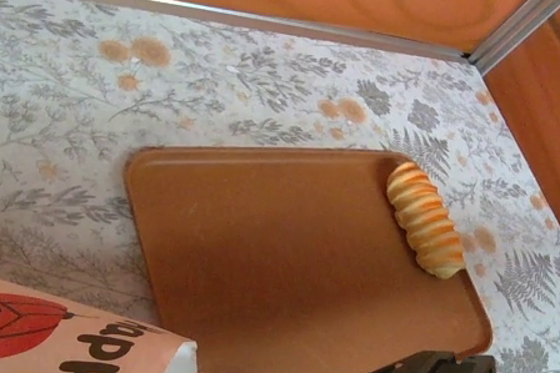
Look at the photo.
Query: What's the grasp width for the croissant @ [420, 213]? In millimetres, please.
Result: Around 54 mm
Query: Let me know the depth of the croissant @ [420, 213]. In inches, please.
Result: Around 22.0 in
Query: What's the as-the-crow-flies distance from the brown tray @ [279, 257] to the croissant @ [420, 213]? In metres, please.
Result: Around 0.185 m
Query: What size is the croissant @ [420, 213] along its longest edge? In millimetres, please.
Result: Around 141 mm
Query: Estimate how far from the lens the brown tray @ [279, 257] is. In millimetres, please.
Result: Around 479 mm
